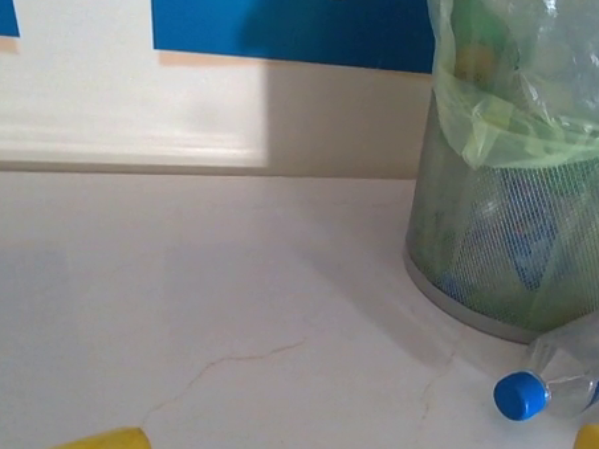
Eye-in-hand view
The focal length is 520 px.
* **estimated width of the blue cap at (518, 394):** 3 centimeters
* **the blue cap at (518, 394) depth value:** 34 centimeters
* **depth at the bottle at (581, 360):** 37 centimeters
